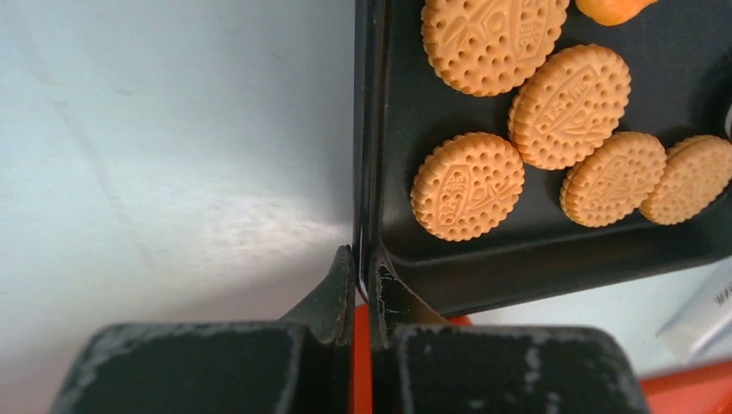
straight-line distance the round orange cookie at (469, 180) to the black tray at (542, 258) ... 2.9 inches
the round orange cookie at (469, 180)_width ... 1.7 inches
more remote of the black tray and the round orange cookie at (469, 180) ... the black tray
